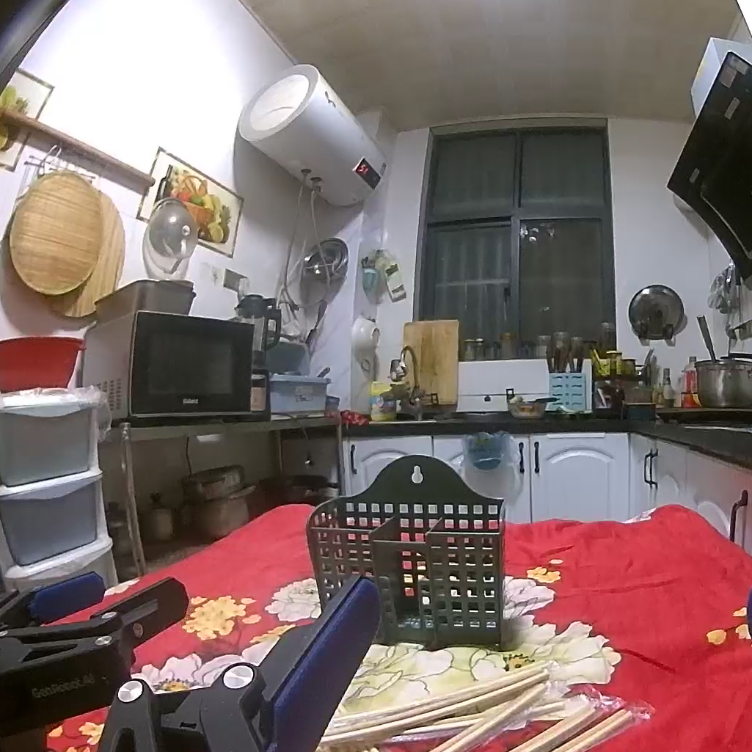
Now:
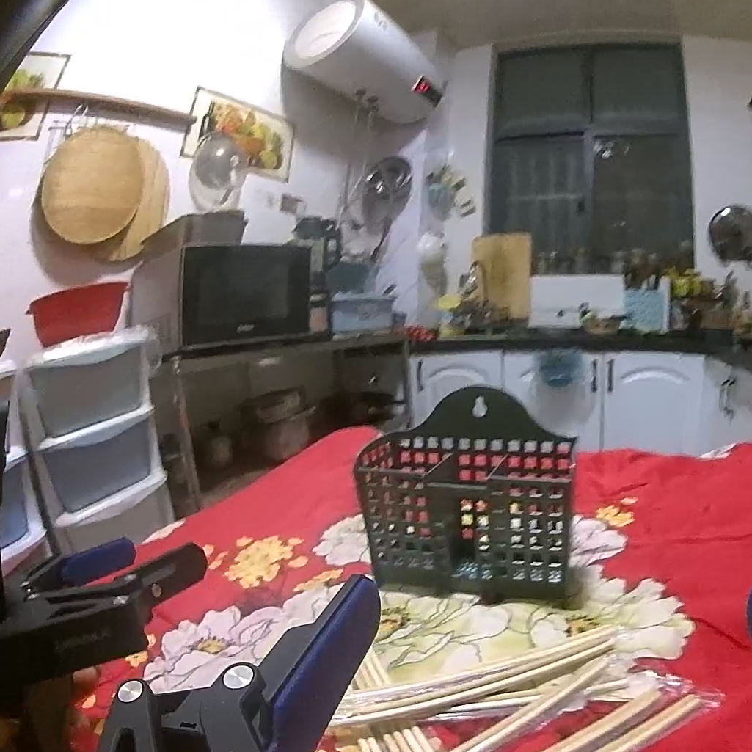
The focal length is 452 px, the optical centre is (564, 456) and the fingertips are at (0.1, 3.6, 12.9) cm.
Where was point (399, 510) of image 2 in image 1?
[348, 566]
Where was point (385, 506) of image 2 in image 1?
[335, 562]
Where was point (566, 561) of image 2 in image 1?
[501, 610]
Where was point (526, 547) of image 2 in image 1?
[464, 596]
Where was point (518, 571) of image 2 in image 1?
[458, 619]
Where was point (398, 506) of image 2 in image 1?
[346, 562]
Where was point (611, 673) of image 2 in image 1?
[547, 697]
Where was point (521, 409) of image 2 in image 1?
[456, 475]
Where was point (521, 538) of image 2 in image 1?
[459, 590]
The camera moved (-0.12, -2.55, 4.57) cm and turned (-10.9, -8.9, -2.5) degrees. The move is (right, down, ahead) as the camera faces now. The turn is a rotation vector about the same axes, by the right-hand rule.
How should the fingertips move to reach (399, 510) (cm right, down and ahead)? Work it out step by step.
In image 1: (348, 566)
Lens distortion: too large to triangulate
Depth ≈ 34.2 cm
Right of the camera ≈ -13.2 cm
Down from the camera ≈ 4.3 cm
Offset = (right, down, depth) − fingertips = (-13.2, 4.3, 34.2) − (0.1, 3.6, 12.9) = (-13.3, 0.7, 21.3) cm
Between the fingers? no
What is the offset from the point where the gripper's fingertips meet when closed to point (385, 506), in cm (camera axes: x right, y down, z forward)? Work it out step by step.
In image 1: (335, 562)
Lens distortion: too large to triangulate
Depth ≈ 34.2 cm
Right of the camera ≈ -14.4 cm
Down from the camera ≈ 4.0 cm
Offset = (right, down, depth) − fingertips = (-14.4, 4.0, 34.2) − (0.1, 3.6, 12.9) = (-14.5, 0.4, 21.3) cm
Between the fingers? no
